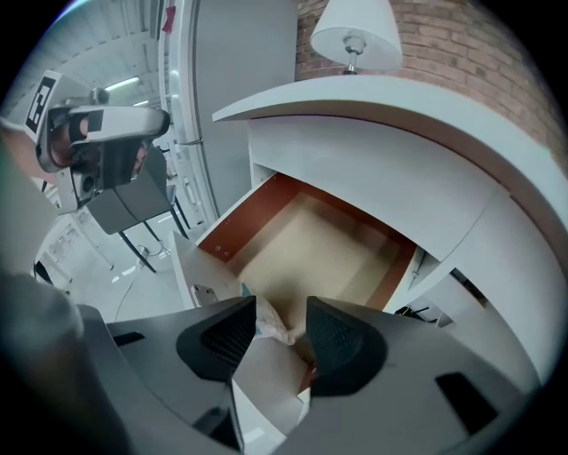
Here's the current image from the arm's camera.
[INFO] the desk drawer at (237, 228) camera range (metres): 0.264
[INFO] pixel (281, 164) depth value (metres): 0.190
